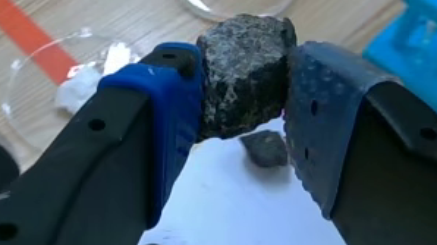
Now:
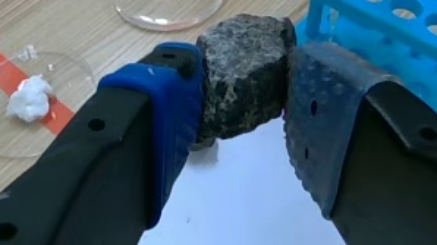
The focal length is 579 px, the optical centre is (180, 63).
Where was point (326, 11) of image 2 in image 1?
[421, 22]
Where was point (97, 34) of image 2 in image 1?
[154, 21]
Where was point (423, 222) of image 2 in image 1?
on the gripper
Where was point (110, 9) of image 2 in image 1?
out of view
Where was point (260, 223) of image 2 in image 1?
out of view
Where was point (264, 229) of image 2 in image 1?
out of view
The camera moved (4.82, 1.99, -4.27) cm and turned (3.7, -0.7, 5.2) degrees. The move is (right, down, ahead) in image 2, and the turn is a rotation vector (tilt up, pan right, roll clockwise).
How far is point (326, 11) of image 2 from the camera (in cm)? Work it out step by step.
Same point in image 1: (421, 22)
Lens distortion: small
With the camera's turn undone = (421, 22) rotated by (-3.7, 0.7, -5.2) degrees = (425, 37)
Disparity in x = 425 - 326 = 99 px
Pixels from centre = 425 - 180 = 245 px
Depth = (focal length * move right - pixels from centre * move ahead) / disparity = (579 * 4.82 - 245 * (-4.27)) / 99 = (2790.78 - (-1046.15)) / 99 = 3836.93 / 99 = 38.8 cm
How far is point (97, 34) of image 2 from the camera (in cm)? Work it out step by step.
Same point in image 1: (154, 21)
Lens distortion: small
With the camera's turn undone = (154, 21) rotated by (-3.7, 0.7, -5.2) degrees = (159, 61)
Disparity in x = 159 - 97 = 62 px
Pixels from centre = 159 - 180 = -21 px
Depth = (focal length * move right - pixels from centre * move ahead) / disparity = (579 * 4.82 - (-21) * (-4.27)) / 62 = (2790.78 - 89.67) / 62 = 2701.11 / 62 = 43.6 cm
